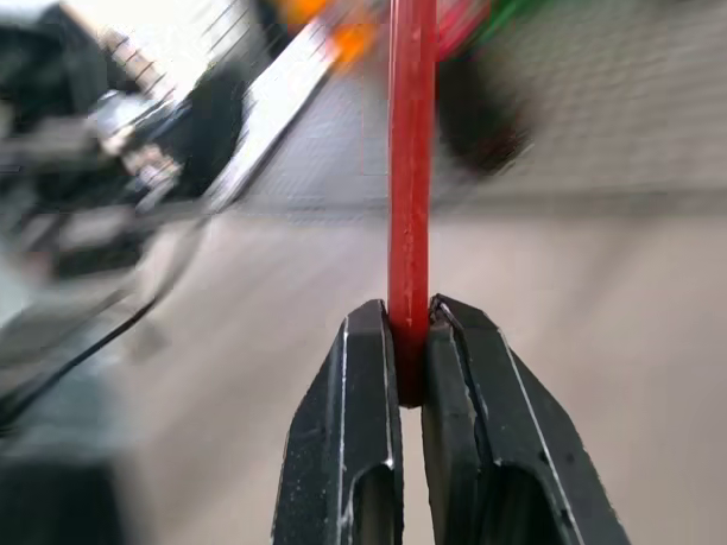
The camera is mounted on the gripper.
[request] What's the depth of point (119, 252) in this frame (cm)? Number only.
[reply] 16.9
[request] Please compute the straight-line distance between point (295, 242) and point (81, 221). Give it in cm. Number only.
[reply] 19.3
[request] 80 cm: is point (295, 242) farther than that from the camera? (Y/N)
[reply] N
[request] How far does point (81, 221) lie from the point of view of this shot (cm)? Number only.
[reply] 16.3
[request] delta depth point (563, 52) vs point (691, 86) (cm)? Number only.
[reply] 7.4
[request] Is point (667, 132) or point (38, 190) the nearer one?
[reply] point (38, 190)
[request] Estimate how far point (691, 86) lies from point (38, 190) in the physical scene. Give it in cm. Number only.
[reply] 28.8
